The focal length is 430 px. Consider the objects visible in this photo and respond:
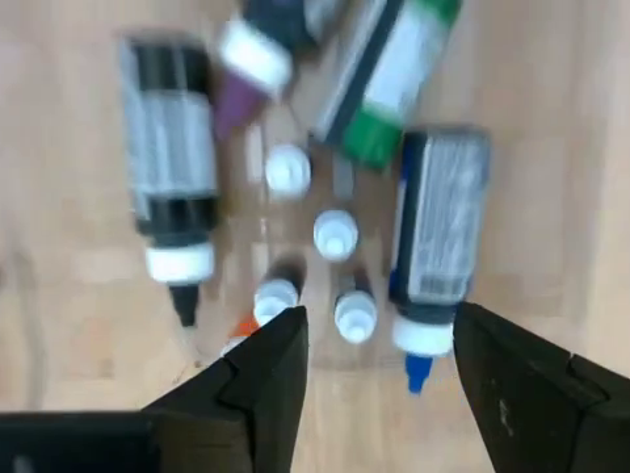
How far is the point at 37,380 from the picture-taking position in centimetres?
22.9

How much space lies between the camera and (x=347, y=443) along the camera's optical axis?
0.226m

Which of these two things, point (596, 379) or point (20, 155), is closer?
point (596, 379)

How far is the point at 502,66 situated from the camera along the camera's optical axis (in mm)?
184

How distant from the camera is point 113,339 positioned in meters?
0.222

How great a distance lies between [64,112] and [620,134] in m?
0.255

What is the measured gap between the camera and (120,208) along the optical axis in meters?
0.207

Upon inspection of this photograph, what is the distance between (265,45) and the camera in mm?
155

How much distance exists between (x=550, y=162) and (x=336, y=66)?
0.108 m

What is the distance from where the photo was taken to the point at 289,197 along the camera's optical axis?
200mm

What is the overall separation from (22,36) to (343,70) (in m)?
0.146

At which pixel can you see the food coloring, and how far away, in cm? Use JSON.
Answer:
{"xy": [337, 237], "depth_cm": 17.6}

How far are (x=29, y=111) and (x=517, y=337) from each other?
0.222 m

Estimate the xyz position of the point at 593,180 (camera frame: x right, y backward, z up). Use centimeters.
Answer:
(13.1, -19.1, 2.6)

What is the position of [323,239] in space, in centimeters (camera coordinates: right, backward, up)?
(0.4, -17.7, -0.1)

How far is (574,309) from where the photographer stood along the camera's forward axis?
0.670 ft

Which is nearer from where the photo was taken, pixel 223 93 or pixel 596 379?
pixel 596 379

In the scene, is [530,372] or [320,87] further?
[320,87]
